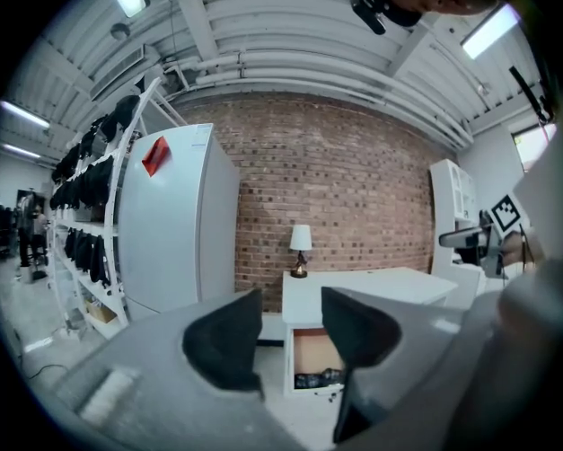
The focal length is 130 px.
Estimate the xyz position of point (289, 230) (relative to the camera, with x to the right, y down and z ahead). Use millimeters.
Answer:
(63, 38, 1047)

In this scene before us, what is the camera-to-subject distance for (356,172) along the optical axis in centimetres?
105.4

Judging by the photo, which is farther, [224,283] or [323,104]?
[323,104]

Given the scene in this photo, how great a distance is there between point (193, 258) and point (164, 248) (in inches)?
5.52

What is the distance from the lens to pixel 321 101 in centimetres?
105.5

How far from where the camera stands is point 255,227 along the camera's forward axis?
1.044m

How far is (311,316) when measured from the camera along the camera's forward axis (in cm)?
49.2

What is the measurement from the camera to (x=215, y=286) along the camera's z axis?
25.24 inches

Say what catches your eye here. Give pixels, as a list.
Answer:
- umbrella (317, 378)

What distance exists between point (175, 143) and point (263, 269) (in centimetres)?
97.4

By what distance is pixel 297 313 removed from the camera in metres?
0.517

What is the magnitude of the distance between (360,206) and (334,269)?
0.586 m

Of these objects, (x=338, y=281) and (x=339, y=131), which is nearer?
(x=338, y=281)

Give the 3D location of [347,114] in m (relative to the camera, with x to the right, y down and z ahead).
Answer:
(0.662, -1.131, 1.056)

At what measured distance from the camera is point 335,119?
105.4 cm

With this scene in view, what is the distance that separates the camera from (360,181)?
1054mm

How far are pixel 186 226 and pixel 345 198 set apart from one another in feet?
3.599

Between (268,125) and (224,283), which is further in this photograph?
(268,125)
